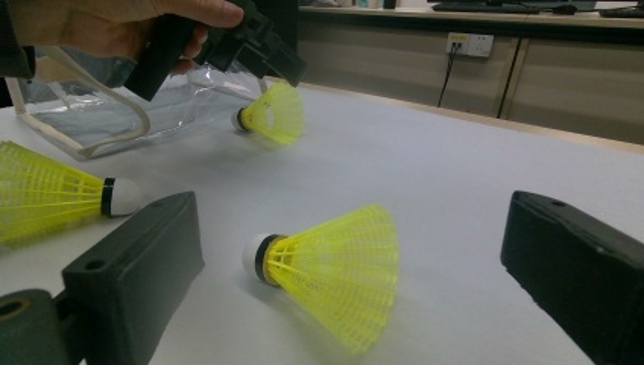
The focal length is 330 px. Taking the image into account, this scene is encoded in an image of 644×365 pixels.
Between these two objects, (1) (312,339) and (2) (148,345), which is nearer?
(2) (148,345)

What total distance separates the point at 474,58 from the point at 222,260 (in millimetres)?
1481

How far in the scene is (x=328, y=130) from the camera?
38.7 centimetres

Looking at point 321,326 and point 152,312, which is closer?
point 152,312

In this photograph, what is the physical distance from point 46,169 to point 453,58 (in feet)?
4.99

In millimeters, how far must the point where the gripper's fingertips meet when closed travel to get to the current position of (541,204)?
56

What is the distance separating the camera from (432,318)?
0.547 feet

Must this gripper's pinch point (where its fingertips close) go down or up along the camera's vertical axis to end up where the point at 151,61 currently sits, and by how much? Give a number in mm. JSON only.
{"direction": "up", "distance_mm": 106}

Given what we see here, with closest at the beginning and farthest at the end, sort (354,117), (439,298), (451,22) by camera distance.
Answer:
1. (439,298)
2. (354,117)
3. (451,22)

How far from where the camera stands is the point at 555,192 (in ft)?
0.89

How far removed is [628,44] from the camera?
110.2cm

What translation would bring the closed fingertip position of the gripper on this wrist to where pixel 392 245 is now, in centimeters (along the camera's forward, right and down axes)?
(5.9, 2.8, 2.7)

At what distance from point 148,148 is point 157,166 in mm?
50

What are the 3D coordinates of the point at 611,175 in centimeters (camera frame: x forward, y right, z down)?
(29.5, 26.1, -0.6)

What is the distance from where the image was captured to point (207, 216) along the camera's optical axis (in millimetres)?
241

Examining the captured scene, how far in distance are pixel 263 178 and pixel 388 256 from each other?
15.1 cm

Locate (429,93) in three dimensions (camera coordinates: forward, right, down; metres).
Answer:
(1.544, 0.503, -0.414)

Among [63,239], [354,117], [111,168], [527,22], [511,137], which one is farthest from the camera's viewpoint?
[527,22]

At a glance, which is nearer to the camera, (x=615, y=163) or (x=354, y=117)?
(x=615, y=163)

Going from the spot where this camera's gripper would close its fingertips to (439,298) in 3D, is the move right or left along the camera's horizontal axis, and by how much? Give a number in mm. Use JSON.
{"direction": "right", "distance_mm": 55}

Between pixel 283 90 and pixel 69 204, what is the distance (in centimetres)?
21.5

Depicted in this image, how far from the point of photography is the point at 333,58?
176.8cm

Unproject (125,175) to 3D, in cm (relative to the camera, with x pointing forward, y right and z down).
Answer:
(29.4, -17.6, -0.6)

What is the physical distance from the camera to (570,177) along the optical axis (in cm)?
29.4

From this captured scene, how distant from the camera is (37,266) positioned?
19.6 centimetres

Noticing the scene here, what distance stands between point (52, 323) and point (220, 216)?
0.20 m

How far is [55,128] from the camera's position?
38.7cm
